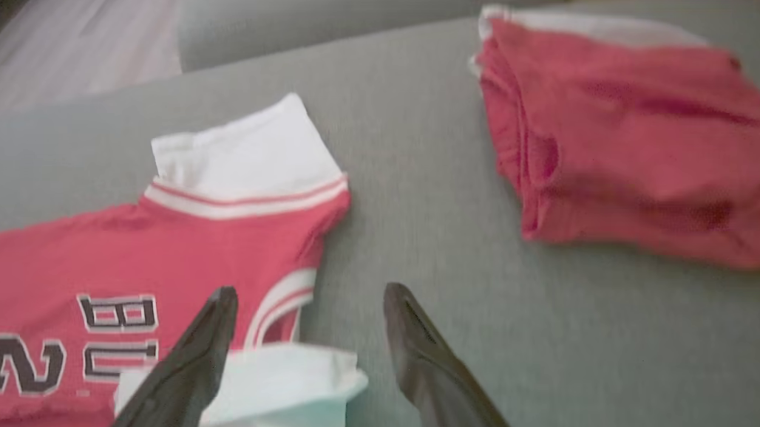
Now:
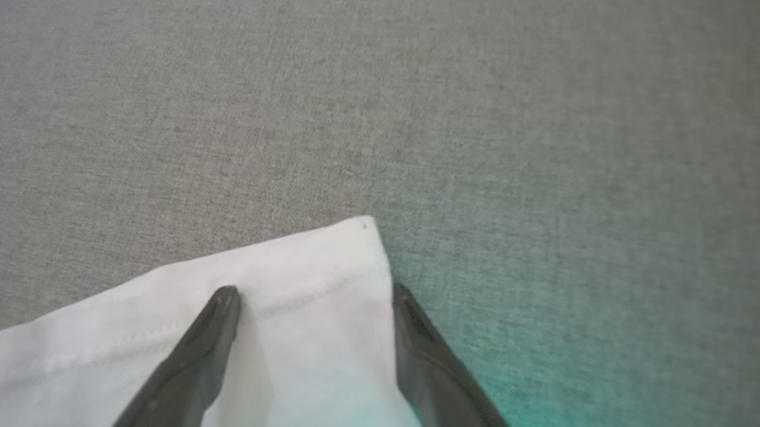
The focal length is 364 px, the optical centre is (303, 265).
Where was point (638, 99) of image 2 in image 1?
[367, 62]
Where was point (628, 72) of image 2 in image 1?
[365, 58]
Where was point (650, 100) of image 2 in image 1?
[371, 62]
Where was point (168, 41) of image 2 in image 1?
[215, 83]
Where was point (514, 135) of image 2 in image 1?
[330, 78]
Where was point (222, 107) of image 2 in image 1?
[237, 93]
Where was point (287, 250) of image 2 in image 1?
[261, 117]
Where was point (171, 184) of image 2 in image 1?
[220, 114]
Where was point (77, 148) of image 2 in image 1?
[182, 115]
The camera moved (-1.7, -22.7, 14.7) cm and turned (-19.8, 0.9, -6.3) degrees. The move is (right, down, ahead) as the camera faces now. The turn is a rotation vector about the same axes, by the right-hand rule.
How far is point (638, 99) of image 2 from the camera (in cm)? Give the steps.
Match in image 1: (367, 62)
Lens distortion: too large to triangulate
Depth: about 9.9 cm
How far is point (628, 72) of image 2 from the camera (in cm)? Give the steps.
Match in image 1: (365, 58)
Lens distortion: too large to triangulate
Depth: about 10.2 cm
